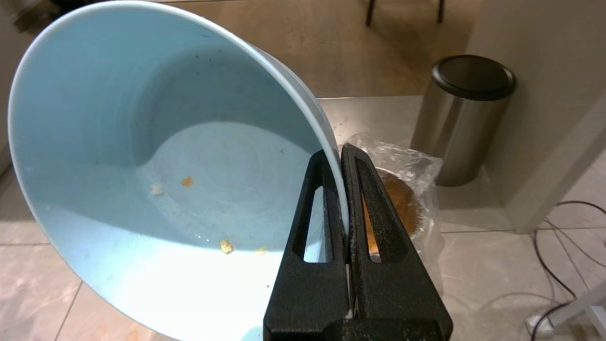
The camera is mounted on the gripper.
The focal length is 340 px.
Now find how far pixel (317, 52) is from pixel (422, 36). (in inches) roughly 21.5 inches
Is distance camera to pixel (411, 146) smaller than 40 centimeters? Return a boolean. false
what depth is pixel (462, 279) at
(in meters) roughly 0.789 meters
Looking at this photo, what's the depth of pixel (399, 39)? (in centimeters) roughly 162.5 centimeters
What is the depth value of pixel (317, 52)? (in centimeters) roughly 156.2 centimeters
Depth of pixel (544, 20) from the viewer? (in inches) roughly 28.8 inches
